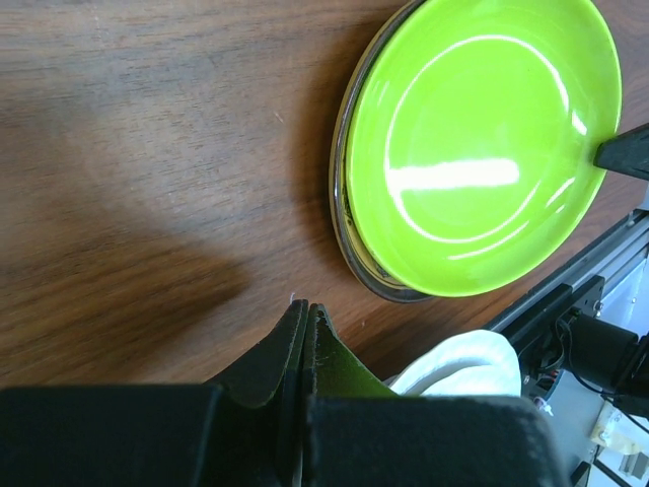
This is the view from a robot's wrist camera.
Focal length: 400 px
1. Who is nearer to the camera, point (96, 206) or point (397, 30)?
point (96, 206)
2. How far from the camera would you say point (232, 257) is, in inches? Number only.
6.2
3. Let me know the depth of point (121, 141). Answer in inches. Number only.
4.8
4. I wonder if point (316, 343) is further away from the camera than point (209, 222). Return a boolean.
false
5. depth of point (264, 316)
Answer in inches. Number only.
7.0
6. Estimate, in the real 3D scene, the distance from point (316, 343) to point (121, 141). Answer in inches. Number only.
3.4
